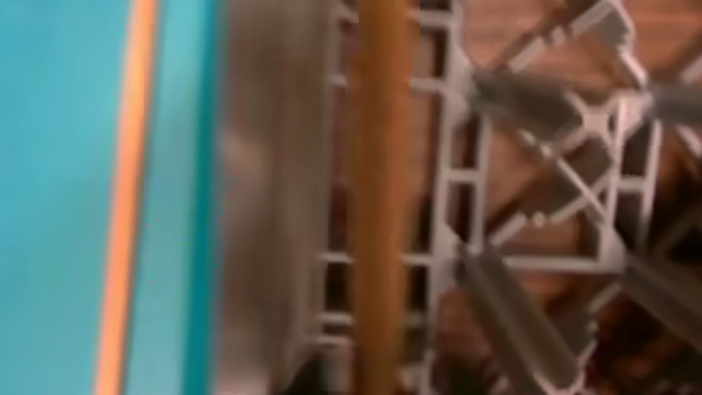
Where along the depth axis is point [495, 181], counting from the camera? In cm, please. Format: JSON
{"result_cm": 19.2}

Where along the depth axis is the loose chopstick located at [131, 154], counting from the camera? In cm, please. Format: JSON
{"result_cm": 19.1}

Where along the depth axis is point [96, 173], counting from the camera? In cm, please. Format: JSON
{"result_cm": 19.5}

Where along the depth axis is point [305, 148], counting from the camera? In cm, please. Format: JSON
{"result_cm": 18.5}

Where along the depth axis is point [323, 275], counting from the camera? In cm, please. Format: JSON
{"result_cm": 19.1}

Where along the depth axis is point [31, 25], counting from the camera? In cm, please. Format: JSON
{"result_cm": 18.5}

